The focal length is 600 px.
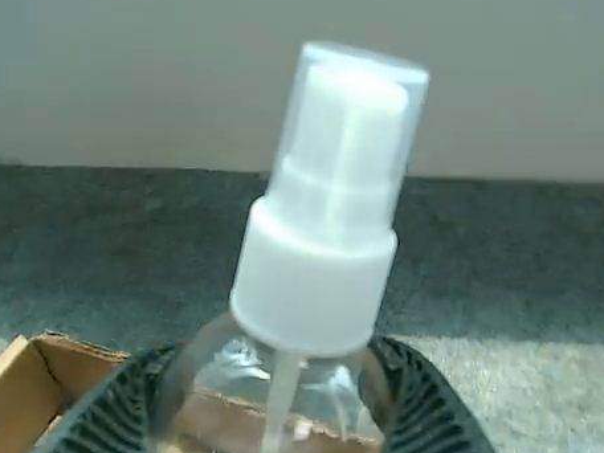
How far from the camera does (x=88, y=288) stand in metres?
0.292

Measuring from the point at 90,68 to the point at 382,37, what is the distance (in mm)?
153

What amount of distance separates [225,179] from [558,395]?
0.682 feet

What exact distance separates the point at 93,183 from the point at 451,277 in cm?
21.0

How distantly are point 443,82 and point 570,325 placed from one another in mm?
135

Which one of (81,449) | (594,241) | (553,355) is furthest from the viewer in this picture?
(594,241)

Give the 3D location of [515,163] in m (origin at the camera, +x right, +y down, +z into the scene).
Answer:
(0.122, -0.036, 0.344)

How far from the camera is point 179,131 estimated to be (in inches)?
13.45

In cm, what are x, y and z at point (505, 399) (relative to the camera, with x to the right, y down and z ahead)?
(8.4, 7.2, 24.8)

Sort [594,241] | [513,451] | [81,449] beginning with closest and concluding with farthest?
[81,449] → [513,451] → [594,241]

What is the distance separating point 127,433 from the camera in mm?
92

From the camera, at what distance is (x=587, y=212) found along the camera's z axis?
0.330m

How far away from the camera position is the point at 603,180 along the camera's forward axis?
348mm

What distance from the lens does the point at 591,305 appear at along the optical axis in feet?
0.932

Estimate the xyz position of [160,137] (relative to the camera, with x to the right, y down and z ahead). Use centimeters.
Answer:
(-8.2, -5.2, 34.5)

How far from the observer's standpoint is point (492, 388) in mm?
251

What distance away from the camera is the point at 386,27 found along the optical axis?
294 mm

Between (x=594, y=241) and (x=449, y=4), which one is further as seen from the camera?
(x=594, y=241)

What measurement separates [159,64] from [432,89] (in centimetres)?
14.3

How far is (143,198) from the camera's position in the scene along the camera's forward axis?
340 millimetres

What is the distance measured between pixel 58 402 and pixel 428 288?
0.565ft

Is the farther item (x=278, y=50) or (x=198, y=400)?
(x=278, y=50)

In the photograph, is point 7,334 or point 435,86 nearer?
point 7,334
